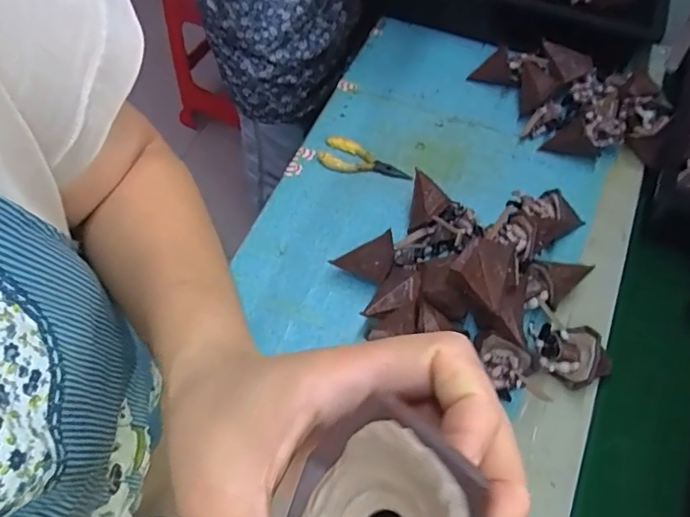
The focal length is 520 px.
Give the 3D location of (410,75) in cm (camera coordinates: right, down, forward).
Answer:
(10.0, -28.0, 79.8)

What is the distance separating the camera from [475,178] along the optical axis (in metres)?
0.719

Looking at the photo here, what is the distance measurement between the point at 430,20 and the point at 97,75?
2.362 feet

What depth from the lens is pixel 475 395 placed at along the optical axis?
0.480 feet

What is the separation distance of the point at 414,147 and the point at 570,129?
0.701 feet

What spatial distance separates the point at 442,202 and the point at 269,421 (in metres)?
0.496

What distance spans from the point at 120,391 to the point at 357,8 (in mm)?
799

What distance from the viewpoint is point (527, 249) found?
55.9 centimetres

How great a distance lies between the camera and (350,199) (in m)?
0.686

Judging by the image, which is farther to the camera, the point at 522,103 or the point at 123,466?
the point at 522,103

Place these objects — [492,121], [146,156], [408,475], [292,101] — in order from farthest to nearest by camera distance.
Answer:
[292,101] → [492,121] → [146,156] → [408,475]

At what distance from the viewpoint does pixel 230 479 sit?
16.0 cm

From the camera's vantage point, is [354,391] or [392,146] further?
[392,146]

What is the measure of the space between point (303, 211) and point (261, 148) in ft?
1.616

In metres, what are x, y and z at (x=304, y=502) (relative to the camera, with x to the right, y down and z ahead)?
(-0.012, 0.075, 0.161)

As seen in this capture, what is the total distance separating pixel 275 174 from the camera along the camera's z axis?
117.2cm

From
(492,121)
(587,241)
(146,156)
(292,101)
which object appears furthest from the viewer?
(292,101)

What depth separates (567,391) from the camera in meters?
0.558

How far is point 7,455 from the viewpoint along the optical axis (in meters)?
0.173

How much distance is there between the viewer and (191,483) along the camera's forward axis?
0.162 m

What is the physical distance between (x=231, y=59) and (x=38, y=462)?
0.857 m

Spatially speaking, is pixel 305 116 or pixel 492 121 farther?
pixel 305 116

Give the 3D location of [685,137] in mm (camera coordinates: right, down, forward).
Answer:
(484, -173, 739)
